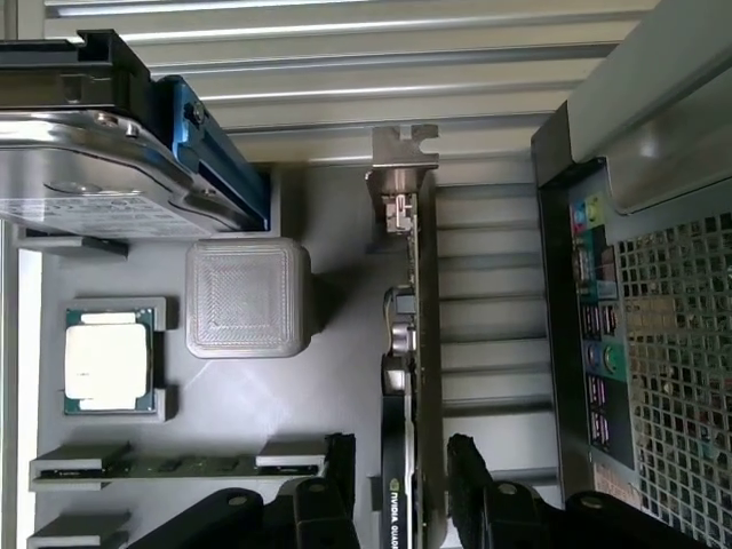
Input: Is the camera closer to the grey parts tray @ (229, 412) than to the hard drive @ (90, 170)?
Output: no
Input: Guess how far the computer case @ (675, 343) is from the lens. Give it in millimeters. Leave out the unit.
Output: 160
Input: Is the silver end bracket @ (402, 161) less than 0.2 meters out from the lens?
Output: yes
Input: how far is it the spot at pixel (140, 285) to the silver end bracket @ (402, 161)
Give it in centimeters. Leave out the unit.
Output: 18.1
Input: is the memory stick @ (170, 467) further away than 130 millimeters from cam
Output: yes
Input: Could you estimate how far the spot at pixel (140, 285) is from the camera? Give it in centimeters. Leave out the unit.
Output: 24.5
